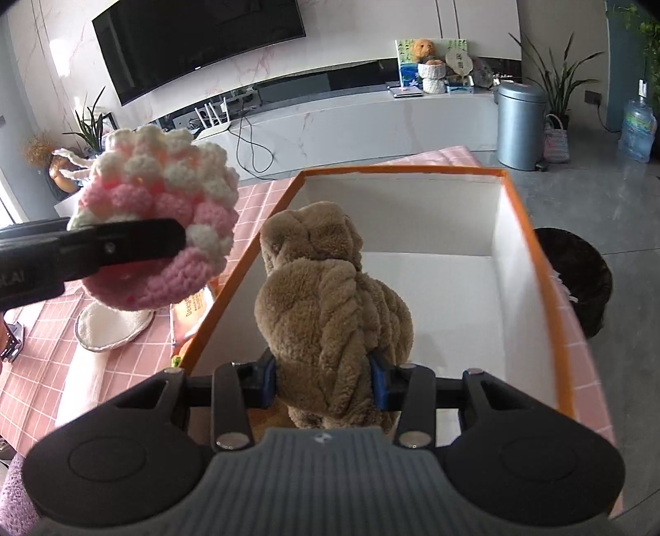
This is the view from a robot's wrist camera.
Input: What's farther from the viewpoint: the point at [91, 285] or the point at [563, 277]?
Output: The point at [563, 277].
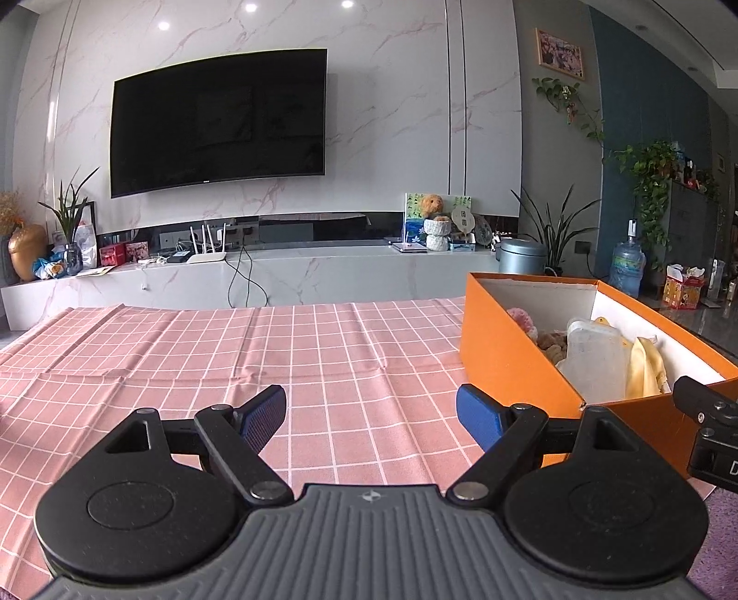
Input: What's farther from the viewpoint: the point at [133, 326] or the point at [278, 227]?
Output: The point at [278, 227].
